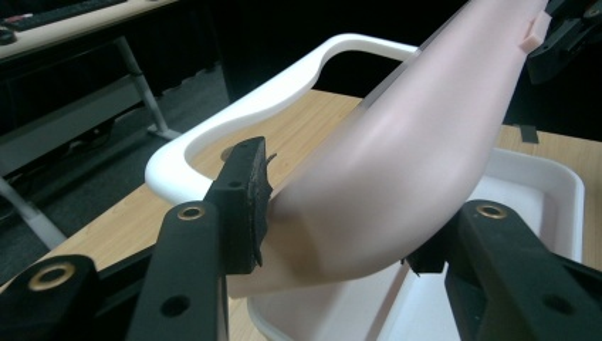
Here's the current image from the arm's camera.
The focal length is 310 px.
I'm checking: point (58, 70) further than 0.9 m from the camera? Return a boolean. true
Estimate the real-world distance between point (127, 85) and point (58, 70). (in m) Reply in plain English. The distance is about 0.40 m.
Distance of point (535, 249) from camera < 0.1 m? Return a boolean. true
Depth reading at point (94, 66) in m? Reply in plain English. 1.77 m from the camera.
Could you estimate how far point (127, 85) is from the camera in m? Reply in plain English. Approximately 1.61 m.
